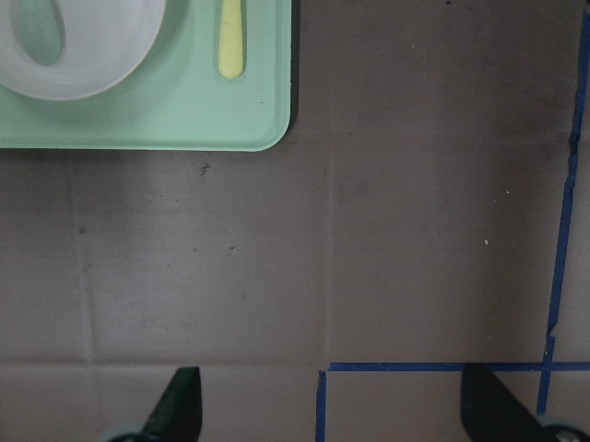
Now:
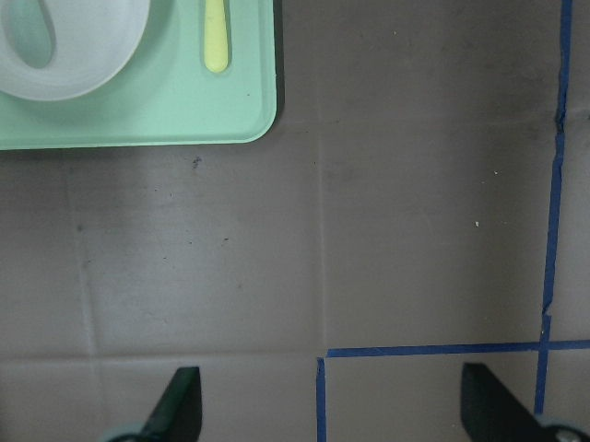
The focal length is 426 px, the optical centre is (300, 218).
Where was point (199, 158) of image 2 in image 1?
[208, 165]
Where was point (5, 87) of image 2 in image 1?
[10, 84]
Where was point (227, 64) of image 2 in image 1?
[241, 71]
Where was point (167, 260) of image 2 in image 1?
[170, 267]
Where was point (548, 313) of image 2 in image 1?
[552, 334]
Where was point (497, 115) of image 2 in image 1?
[512, 134]
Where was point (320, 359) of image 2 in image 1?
[322, 372]
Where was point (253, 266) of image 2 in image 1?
[259, 276]
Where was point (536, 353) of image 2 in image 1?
[538, 373]
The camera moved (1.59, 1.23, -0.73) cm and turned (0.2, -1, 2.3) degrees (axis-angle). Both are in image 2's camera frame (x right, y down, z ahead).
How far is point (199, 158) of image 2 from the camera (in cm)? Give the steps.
Same point in image 1: (208, 165)
Lens distortion: small
Corrected for the turn = (208, 165) rotated by (-0.2, 1, -2.3) degrees = (214, 170)
Parallax in x = 214 - 199 = 15 px
Pixels from centre = 214 - 300 = -86 px
Depth = (focal length · move right - pixels from centre · move ahead) / parallax = (426 · 1.59 - (-86) · (-0.73)) / 15 = (677.34 - 62.78) / 15 = 614.56 / 15 = 41.0 cm
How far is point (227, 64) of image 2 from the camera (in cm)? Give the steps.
Same point in image 1: (241, 71)
Lens distortion: small
Corrected for the turn = (241, 71) rotated by (-0.2, 1, -2.3) degrees = (243, 75)
Parallax in x = 243 - 227 = 16 px
Pixels from centre = 243 - 300 = -57 px
Depth = (focal length · move right - pixels from centre · move ahead) / parallax = (426 · 1.59 - (-57) · (-0.73)) / 16 = (677.34 - 41.61) / 16 = 635.73 / 16 = 39.7 cm
